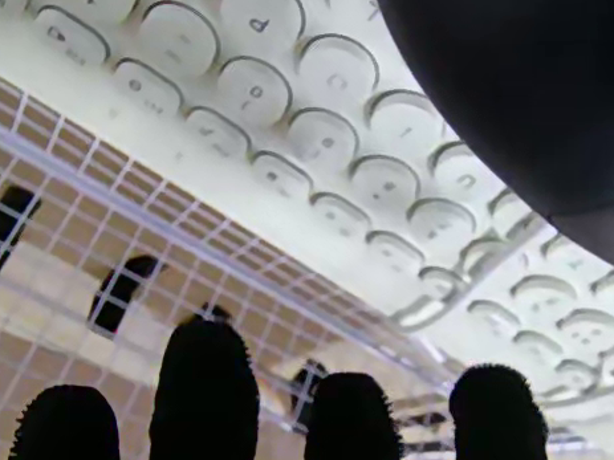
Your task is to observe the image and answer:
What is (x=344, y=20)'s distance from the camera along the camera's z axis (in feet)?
0.491

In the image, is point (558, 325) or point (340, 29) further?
point (558, 325)

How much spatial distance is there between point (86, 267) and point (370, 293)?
0.832ft

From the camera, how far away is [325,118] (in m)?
0.172

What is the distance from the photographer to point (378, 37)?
152mm

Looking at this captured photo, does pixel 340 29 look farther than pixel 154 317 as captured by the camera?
No

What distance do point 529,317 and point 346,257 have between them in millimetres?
57

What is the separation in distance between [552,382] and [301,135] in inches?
4.77

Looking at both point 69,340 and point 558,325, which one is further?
point 69,340

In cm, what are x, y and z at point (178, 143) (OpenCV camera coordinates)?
(-3.3, -2.2, 19.9)

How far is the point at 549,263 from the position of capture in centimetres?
18.3

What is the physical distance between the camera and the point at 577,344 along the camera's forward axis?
8.14 inches

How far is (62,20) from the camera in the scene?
17.5 cm

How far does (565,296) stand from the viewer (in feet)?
0.626

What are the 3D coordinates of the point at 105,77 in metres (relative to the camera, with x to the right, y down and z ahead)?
(-0.048, -0.037, 0.189)

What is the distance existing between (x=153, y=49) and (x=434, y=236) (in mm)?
81

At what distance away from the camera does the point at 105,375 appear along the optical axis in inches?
17.77
